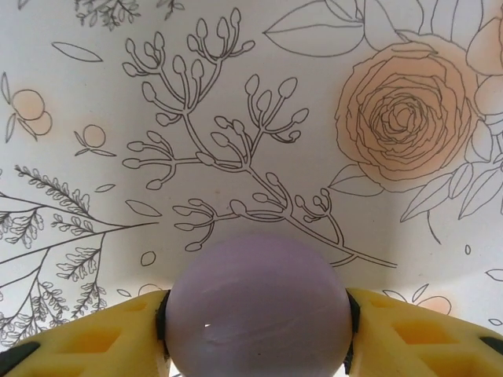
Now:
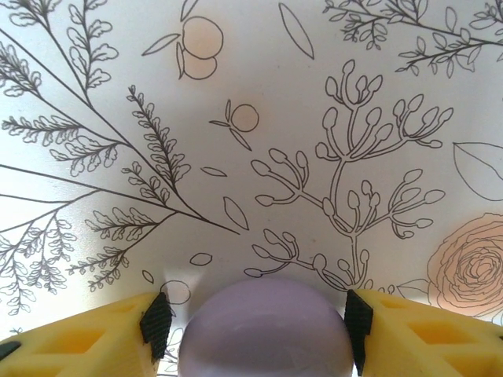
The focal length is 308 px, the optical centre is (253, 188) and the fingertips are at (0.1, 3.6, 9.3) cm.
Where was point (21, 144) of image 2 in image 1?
out of view
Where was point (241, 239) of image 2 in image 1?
[163, 226]
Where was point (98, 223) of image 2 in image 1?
[65, 271]
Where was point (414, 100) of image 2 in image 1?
[198, 27]
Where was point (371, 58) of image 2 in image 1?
[139, 26]
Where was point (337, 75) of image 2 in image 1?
[127, 57]
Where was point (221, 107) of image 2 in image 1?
[74, 140]
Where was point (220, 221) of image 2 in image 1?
[137, 221]
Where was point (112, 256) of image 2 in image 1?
[91, 290]
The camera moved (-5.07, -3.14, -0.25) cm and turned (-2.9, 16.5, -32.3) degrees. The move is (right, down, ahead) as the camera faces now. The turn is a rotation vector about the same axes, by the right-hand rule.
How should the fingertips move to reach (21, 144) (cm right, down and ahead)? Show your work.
Same point in image 1: out of view, so can't triangulate
Estimated depth ~ 7.4 cm
Right of the camera = (x - centre x) * depth / focal length = (21 - 253) * 7.4 / 308 = -5.6 cm
Down from the camera = (y - centre y) * depth / focal length = (144 - 188) * 7.4 / 308 = -1.1 cm
From the fingertips = (right, down, depth) - fingertips = (-5.6, -1.1, 7.4) - (0.1, 3.6, 9.3) = (-5.7, -4.7, -1.9) cm
If I closed now, would that point be between the fingertips? no
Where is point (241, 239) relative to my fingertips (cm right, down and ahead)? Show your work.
Same point in image 1: (163, 226)
Lens distortion: small
Corrected for the turn = (163, 226) rotated by (2.9, -16.5, 32.3) degrees = (56, 127)
Parallax in x = 56 - 241 = -185 px
Pixels from centre = 56 - 253 = -197 px
Depth = (focal length * move right - pixels from centre * move ahead) / parallax = (308 * (-5.07) - (-197) * (-0.25)) / (-185) = (-1561.56 - 49.25) / (-185) = -1610.81 / (-185) = 8.7 cm
Right of the camera = (x - centre x) * depth / focal length = (241 - 253) * 8.7 / 308 = -0.3 cm
Down from the camera = (y - centre y) * depth / focal length = (239 - 188) * 8.7 / 308 = 1.4 cm
From the fingertips = (right, down, depth) - fingertips = (-0.3, 1.4, 8.7) - (0.1, 3.6, 9.3) = (-0.4, -2.2, -0.6) cm
If I closed now, would that point be between the fingertips? no
